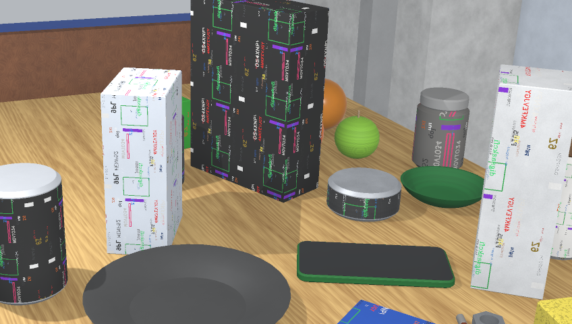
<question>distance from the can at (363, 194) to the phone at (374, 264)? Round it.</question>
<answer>about 0.12 m</answer>
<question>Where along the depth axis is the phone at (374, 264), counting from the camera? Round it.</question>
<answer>about 0.81 m</answer>
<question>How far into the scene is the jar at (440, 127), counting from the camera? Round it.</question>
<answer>about 1.04 m</answer>
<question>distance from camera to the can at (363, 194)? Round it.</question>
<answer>about 0.90 m</answer>
